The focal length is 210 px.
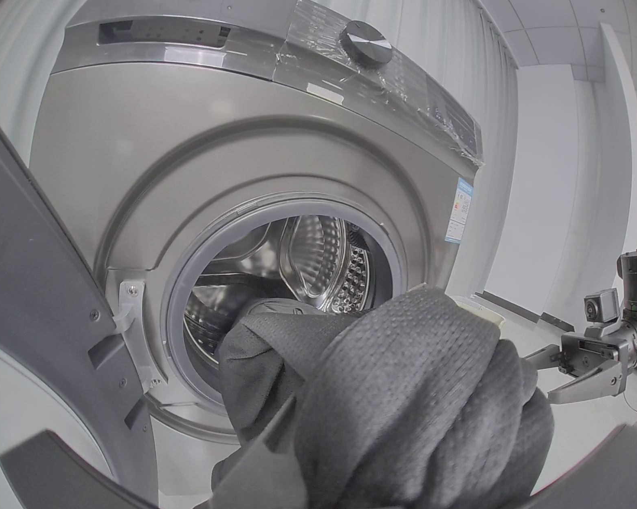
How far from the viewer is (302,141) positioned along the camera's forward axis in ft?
0.624

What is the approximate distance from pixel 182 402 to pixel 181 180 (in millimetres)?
261

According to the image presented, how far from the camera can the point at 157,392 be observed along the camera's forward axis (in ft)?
0.600

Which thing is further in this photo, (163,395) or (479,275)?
(479,275)

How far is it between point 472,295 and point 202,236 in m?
2.366

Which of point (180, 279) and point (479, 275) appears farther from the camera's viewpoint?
point (479, 275)

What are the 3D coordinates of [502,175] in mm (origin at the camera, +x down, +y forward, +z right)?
(-754, 1463, 1679)

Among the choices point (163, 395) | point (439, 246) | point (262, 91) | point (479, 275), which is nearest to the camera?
point (262, 91)

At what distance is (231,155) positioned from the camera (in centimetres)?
16.8

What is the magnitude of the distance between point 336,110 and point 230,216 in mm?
144

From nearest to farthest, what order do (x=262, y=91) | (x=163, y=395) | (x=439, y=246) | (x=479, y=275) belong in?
(x=262, y=91)
(x=163, y=395)
(x=439, y=246)
(x=479, y=275)

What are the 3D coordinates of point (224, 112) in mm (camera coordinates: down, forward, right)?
(-119, 148, -79)

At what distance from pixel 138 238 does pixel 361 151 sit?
0.771ft

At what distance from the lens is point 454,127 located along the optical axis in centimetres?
26.2

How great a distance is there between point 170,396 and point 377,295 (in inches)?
13.00

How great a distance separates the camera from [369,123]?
0.203 metres

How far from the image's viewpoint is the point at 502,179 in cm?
148.8

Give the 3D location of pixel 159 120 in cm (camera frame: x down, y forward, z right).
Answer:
(-10.8, 12.8, -12.7)

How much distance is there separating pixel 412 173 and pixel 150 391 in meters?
0.423

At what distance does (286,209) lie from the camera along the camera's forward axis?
20.0 cm

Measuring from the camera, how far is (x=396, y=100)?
0.664 ft

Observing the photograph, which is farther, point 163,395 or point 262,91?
point 163,395

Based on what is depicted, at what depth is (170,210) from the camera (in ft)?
0.524
